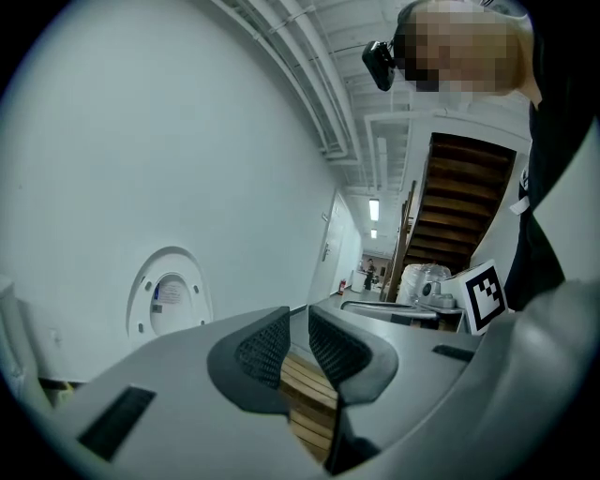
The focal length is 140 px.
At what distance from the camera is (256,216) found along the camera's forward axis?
1.06m

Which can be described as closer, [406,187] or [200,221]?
[200,221]

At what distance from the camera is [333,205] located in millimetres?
2264

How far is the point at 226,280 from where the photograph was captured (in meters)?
0.93

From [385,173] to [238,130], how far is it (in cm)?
201.6

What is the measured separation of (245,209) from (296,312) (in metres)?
1.59

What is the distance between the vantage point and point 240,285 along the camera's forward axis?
1.03 meters

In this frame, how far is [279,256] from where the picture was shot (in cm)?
138.5

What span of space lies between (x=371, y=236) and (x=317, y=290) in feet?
7.83

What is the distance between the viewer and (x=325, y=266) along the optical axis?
8.060 feet

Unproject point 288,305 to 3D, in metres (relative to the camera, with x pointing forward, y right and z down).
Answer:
(1.669, -0.131, 0.828)

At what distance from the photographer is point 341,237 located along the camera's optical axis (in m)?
2.91

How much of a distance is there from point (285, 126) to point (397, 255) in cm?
271.9

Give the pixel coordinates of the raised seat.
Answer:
(169,300)

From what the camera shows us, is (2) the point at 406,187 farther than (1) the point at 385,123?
Yes

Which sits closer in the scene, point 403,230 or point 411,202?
point 411,202

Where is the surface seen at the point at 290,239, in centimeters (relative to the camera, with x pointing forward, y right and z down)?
(147.8, -9.1, 0.8)

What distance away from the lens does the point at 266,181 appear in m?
1.08
